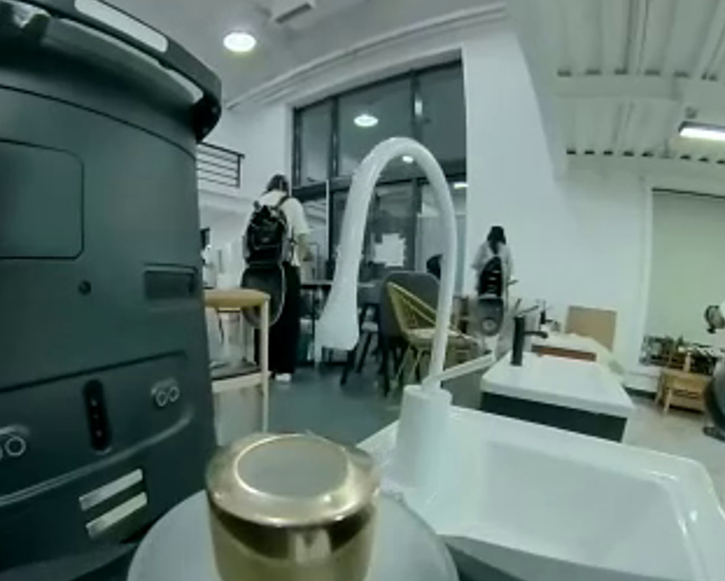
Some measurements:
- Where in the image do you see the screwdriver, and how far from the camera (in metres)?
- I don't see the screwdriver anywhere in the frame.
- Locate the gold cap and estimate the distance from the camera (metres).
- (x=294, y=526), 0.06 metres
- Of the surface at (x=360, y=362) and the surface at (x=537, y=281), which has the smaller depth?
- The surface at (x=360, y=362) is closer to the camera.
